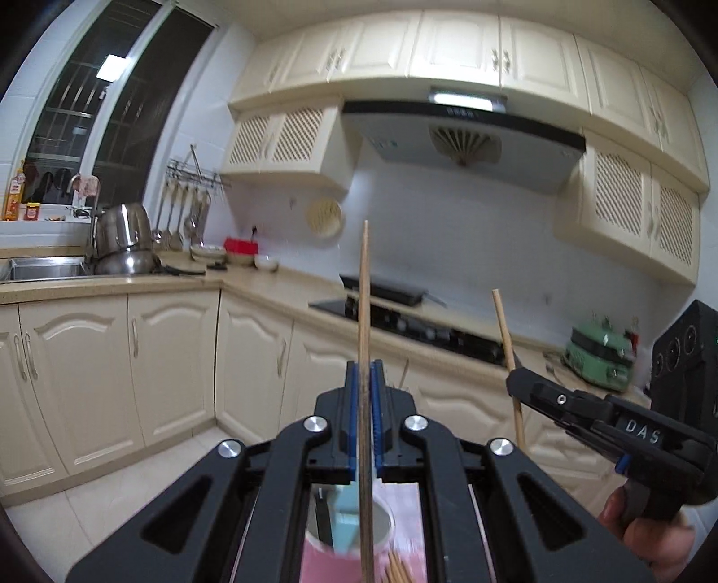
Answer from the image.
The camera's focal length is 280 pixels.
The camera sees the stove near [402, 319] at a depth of 91 cm.
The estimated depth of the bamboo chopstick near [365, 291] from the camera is 15 cm.
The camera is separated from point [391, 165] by 133 cm.
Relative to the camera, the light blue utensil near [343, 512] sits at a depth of 20 cm.
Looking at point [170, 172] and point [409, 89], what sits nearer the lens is point [409, 89].
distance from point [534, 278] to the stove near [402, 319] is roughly 71 cm
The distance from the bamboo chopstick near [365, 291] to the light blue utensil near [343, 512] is 20 cm.
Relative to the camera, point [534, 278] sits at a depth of 111 cm.
